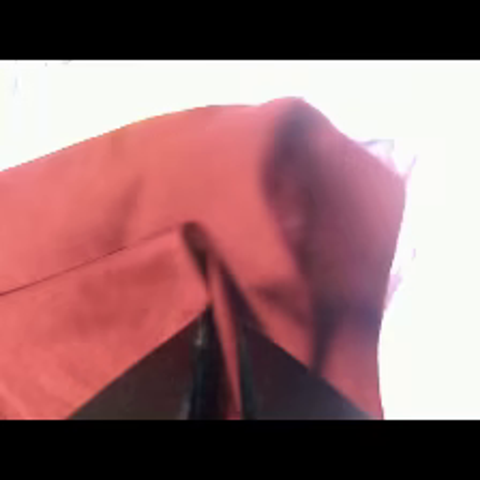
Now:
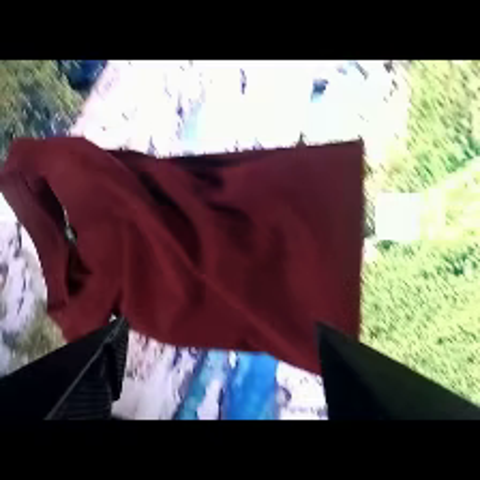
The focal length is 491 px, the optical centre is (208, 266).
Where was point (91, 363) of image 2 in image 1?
on the gripper
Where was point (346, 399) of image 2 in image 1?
on the gripper
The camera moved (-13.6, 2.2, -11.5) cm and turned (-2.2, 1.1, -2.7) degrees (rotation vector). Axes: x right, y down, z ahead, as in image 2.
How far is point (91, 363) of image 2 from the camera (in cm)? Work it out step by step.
Match in image 1: it moves with the camera, so can't triangulate
Depth by eye: about 13.0 cm
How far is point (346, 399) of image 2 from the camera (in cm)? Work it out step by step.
Match in image 1: it moves with the camera, so can't triangulate
Depth by eye: about 13.8 cm
